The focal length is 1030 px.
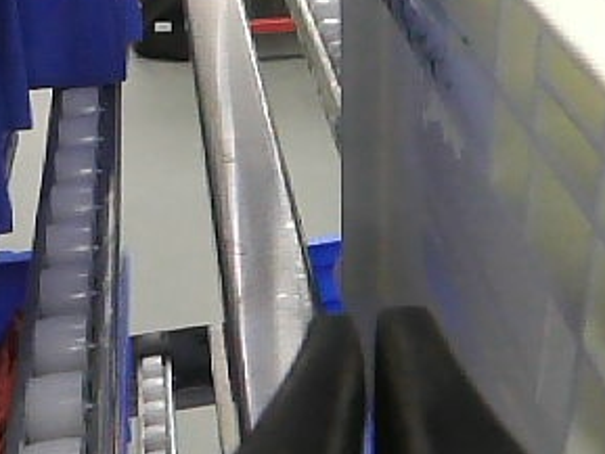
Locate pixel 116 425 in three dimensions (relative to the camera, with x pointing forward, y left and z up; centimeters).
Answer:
(44.1, 7.6, -8.1)

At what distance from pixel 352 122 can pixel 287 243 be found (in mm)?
89

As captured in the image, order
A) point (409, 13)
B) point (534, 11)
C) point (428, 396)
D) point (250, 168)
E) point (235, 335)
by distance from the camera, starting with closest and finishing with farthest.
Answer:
point (428, 396), point (534, 11), point (409, 13), point (235, 335), point (250, 168)

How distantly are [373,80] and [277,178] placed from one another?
0.559ft

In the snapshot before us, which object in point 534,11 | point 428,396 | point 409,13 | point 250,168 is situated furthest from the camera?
point 250,168

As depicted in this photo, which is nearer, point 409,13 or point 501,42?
point 501,42

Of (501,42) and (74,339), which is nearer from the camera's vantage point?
(501,42)

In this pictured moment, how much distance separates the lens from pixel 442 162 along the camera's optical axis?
271mm

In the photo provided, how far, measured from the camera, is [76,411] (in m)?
0.43

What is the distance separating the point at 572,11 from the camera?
0.553ft

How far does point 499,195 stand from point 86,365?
278mm

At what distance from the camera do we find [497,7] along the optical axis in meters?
0.20

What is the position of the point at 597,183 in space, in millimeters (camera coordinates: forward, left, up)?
(167, -49, 7)

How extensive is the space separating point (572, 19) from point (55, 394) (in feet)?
1.07

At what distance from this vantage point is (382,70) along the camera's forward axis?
320mm

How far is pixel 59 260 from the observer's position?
0.51 metres

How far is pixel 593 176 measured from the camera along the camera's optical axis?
0.552ft

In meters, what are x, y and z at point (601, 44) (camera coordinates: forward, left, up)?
(0.158, -0.047, 0.029)

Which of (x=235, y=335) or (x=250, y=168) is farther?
(x=250, y=168)

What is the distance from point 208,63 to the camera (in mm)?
595

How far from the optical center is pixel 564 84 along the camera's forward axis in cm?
17.0

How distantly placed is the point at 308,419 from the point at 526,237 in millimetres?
128
